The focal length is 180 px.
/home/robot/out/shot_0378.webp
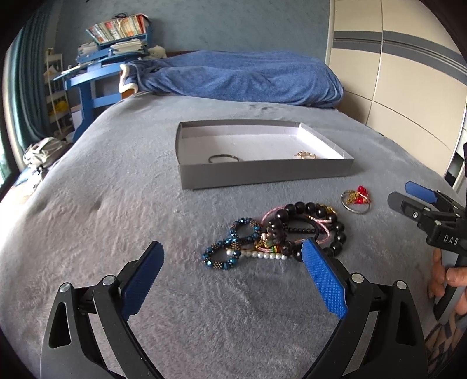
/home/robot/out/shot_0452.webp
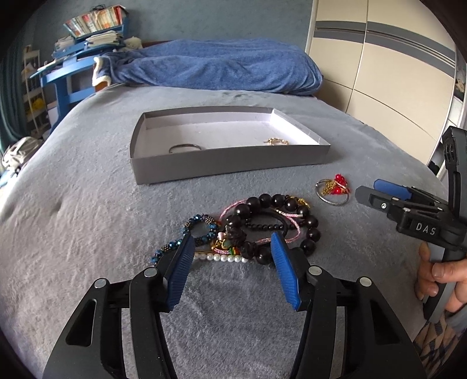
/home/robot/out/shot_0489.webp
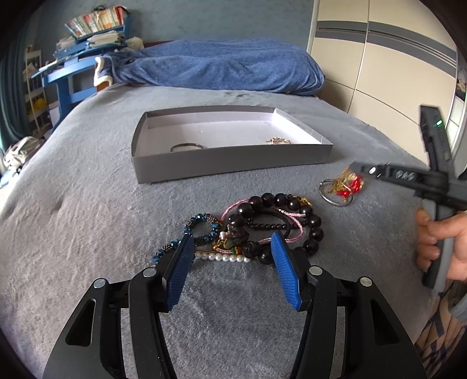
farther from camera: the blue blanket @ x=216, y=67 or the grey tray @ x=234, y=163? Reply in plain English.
The blue blanket, I'd say.

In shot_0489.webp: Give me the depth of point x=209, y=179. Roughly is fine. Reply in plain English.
About 21 centimeters from the camera.

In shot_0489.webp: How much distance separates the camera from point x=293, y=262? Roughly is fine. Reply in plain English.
8 centimeters or so.

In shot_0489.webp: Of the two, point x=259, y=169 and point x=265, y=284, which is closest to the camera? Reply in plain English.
Point x=265, y=284 is closer.

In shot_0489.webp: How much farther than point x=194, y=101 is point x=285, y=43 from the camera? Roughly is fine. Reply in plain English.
About 46 centimeters further away.

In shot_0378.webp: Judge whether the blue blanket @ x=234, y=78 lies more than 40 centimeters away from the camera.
yes

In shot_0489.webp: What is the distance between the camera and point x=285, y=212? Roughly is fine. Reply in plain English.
Maybe 18 centimeters.

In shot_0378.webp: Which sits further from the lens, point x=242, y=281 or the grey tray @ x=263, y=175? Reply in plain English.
The grey tray @ x=263, y=175 is farther.

